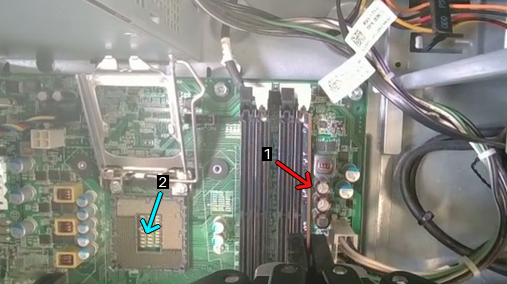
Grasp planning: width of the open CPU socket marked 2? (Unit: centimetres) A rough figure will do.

4 cm

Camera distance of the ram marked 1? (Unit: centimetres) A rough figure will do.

18 cm

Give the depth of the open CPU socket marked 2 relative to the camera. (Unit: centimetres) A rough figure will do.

19 cm

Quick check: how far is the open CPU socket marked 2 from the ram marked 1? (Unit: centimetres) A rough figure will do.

9 cm

